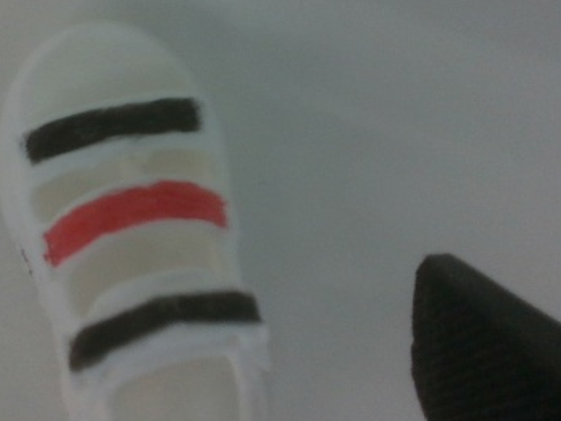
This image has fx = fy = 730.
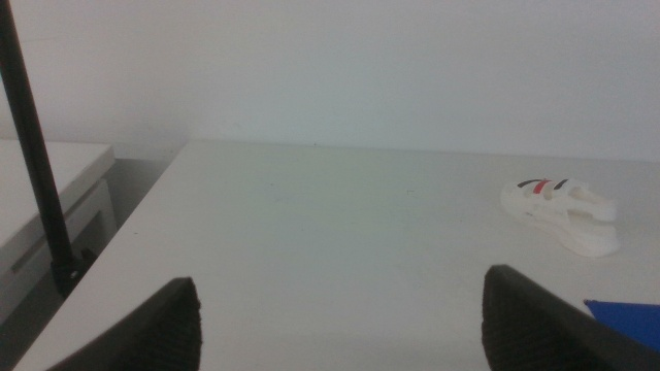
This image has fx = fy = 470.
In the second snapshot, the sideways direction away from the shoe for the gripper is left.
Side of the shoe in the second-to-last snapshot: left.
